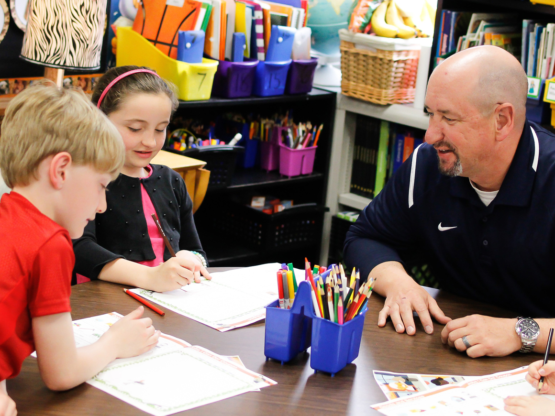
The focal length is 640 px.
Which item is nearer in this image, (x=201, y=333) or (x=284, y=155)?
(x=201, y=333)

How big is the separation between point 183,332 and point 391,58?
192 cm

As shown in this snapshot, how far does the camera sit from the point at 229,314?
1.17 meters

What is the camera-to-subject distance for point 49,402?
843 mm

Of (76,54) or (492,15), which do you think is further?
(492,15)

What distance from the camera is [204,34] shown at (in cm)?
253

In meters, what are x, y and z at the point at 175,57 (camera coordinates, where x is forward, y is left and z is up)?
(2.55, 0.41, 0.60)

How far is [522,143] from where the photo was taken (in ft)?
4.78

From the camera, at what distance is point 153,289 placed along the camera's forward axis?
49.5 inches

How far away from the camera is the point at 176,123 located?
277 centimetres

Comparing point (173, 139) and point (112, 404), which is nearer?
point (112, 404)

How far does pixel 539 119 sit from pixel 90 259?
1.67 metres

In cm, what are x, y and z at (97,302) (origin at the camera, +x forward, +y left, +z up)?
(118, 33, -18)

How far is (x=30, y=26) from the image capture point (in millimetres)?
2059

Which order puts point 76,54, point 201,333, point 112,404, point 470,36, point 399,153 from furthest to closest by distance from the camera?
point 399,153 > point 470,36 > point 76,54 > point 201,333 > point 112,404

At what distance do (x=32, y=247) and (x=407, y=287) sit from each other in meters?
0.77

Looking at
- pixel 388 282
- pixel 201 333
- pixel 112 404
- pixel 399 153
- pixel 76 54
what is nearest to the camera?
pixel 112 404

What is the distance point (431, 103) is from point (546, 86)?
3.08 ft

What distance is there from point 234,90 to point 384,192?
4.17 feet

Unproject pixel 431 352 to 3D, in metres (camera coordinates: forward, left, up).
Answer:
(1.11, -0.27, -0.25)

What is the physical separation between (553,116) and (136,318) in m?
1.73

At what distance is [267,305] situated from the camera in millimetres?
1037

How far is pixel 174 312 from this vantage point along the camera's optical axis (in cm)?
117
